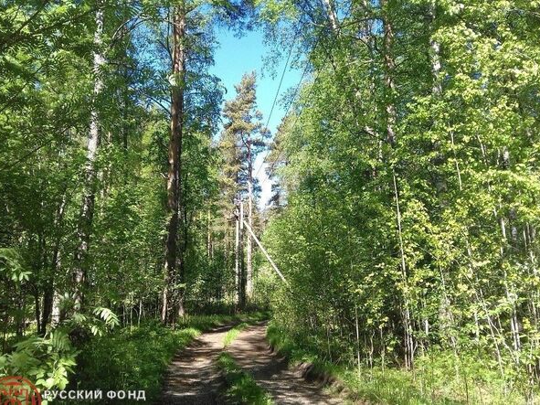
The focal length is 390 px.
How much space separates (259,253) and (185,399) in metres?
29.5

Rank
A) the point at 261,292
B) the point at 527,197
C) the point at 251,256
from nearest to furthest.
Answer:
1. the point at 527,197
2. the point at 261,292
3. the point at 251,256

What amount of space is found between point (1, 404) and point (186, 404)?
4.91 m

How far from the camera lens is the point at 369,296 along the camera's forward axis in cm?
851

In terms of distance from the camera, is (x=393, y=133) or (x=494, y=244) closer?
(x=494, y=244)

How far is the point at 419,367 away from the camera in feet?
23.0

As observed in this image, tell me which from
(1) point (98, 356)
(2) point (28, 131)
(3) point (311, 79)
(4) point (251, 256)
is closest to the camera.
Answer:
(2) point (28, 131)

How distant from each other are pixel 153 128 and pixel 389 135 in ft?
48.0

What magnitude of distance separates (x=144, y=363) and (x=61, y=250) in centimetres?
508

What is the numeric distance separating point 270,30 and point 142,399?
11012mm

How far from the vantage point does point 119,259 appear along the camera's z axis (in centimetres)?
675

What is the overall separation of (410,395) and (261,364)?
18.5 ft

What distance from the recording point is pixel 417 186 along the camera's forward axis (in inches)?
342

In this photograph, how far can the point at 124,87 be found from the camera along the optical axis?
16.6 ft

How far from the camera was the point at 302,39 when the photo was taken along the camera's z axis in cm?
1186

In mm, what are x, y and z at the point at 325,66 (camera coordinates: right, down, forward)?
(1959, -4784, 13670)

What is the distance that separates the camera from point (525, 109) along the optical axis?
6593mm

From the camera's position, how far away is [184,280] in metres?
19.2

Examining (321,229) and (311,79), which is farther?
(311,79)

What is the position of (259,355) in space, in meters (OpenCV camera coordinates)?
(-0.33, 5.00, 12.75)

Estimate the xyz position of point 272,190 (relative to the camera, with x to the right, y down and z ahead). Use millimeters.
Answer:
(277, -1201, 39343)

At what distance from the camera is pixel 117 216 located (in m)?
5.99

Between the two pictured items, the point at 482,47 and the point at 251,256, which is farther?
the point at 251,256
